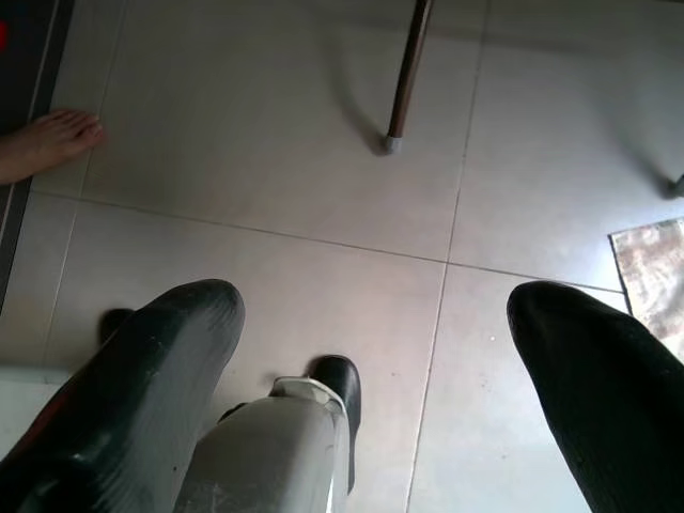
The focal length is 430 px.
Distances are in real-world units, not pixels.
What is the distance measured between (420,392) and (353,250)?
0.228m

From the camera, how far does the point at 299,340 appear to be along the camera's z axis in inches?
25.12

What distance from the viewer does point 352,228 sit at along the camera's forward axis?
65.0 cm

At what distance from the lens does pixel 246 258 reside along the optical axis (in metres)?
0.659

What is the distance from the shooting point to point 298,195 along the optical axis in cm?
66.2

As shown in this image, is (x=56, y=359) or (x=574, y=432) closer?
(x=574, y=432)

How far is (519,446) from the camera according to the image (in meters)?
0.598

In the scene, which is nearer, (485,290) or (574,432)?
(574,432)

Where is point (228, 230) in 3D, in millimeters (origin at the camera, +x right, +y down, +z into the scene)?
(-175, -28, 666)

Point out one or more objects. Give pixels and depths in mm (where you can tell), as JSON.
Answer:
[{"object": "table leg", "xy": [406, 76], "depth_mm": 583}, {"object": "floor tiles", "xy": [267, 160]}]

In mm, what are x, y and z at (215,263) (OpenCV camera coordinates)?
(-193, 23, 663)

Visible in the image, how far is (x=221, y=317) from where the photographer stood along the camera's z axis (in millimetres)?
90

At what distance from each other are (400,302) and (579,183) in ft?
1.049

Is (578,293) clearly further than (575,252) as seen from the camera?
No

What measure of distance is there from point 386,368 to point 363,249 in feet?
0.579

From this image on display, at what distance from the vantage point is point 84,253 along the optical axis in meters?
0.684

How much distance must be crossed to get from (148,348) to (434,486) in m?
0.645

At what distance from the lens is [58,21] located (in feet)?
2.381
